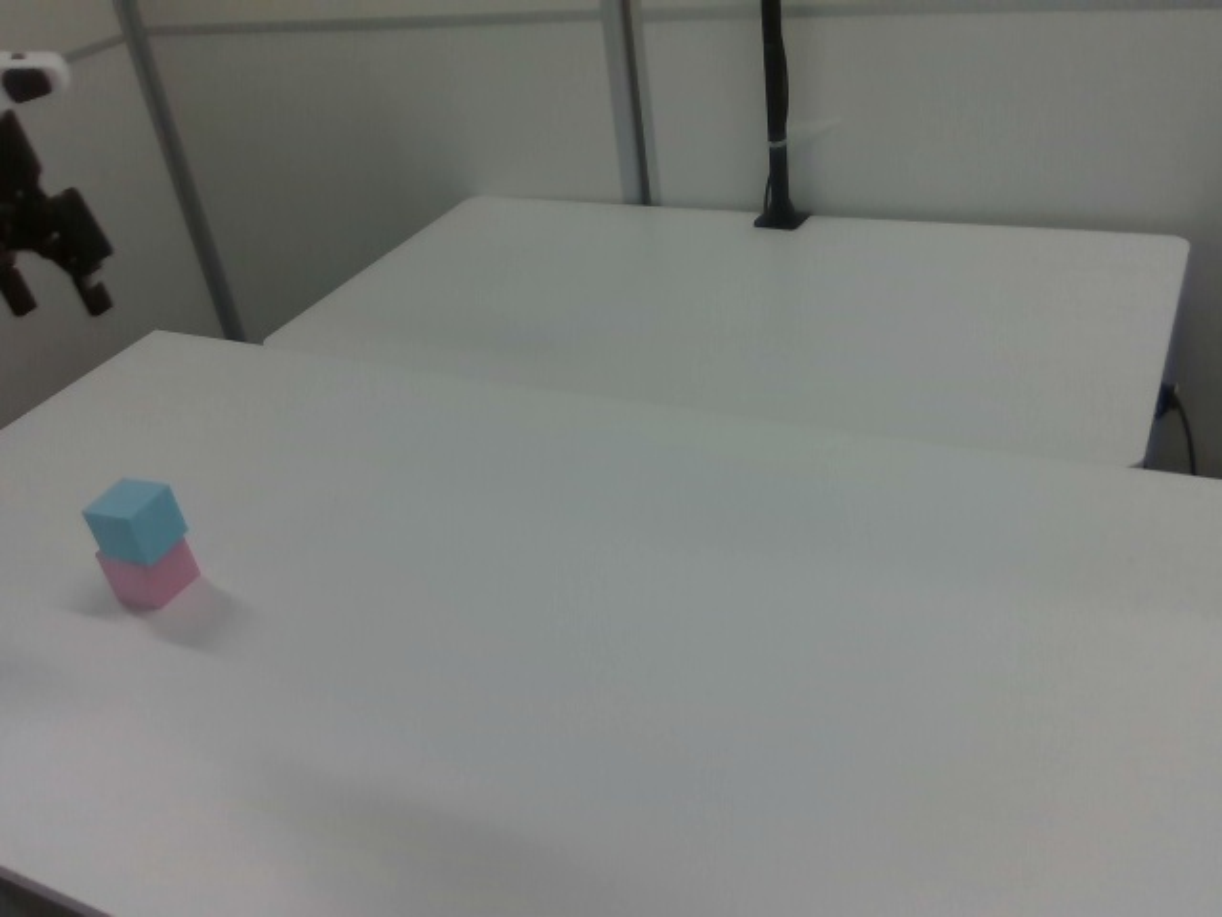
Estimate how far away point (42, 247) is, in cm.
92.2
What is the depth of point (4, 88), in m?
0.87
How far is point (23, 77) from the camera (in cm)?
87.0
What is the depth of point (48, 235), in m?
0.94
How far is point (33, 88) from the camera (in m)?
0.88
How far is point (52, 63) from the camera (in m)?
0.88
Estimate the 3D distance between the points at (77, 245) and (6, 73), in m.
0.13
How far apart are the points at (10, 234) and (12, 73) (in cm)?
12.7
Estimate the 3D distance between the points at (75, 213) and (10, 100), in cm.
9.1
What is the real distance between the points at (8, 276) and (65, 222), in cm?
12.4
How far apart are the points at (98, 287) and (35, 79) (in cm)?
16.5
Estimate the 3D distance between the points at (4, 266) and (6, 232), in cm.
7.1
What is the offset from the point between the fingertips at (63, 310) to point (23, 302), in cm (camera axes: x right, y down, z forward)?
-4.1, -0.8, 1.4
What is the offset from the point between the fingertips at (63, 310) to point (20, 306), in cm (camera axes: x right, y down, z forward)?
-4.3, -0.5, 1.1
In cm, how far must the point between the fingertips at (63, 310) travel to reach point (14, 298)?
4.7
